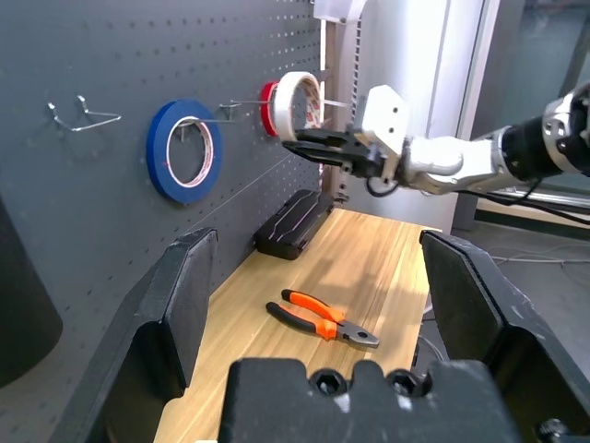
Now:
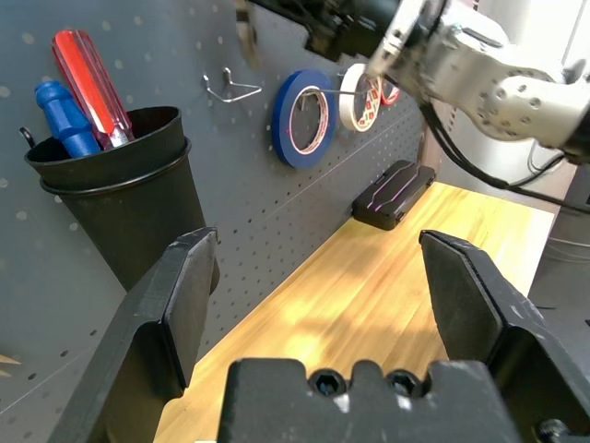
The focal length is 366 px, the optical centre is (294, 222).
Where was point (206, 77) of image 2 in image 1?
[51, 106]
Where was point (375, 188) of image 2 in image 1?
[277, 219]
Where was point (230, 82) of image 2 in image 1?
[86, 111]
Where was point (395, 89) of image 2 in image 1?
[286, 119]
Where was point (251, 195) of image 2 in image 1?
[128, 234]
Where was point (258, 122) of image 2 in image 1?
[129, 155]
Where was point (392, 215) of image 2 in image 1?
[294, 244]
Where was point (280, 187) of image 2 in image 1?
[165, 224]
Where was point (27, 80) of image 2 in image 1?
out of view
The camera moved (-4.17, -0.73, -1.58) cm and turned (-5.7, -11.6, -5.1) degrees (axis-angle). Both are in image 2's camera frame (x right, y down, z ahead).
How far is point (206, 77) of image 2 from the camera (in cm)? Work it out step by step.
Match in image 1: (51, 106)
Lens distortion: small
Corrected for the turn = (51, 106) rotated by (5.7, 11.6, 5.1) degrees = (151, 62)
Shift in x = 151 - 206 = -55 px
Pixels from centre = 151 - 294 = -143 px
Depth = (focal length * move right - pixels from centre * move ahead) / shift = (366 * (-4.17) - (-143) * (-1.58)) / (-55) = (-1526.22 - 225.94) / (-55) = -1752.16 / (-55) = 31.9 cm
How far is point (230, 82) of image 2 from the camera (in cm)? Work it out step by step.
Match in image 1: (86, 111)
Lens distortion: small
Corrected for the turn = (86, 111) rotated by (5.7, 11.6, 5.1) degrees = (181, 67)
Shift in x = 181 - 230 = -49 px
Pixels from centre = 181 - 294 = -113 px
Depth = (focal length * move right - pixels from centre * move ahead) / shift = (366 * (-4.17) - (-113) * (-1.58)) / (-49) = (-1526.22 - 178.54) / (-49) = -1704.76 / (-49) = 34.8 cm
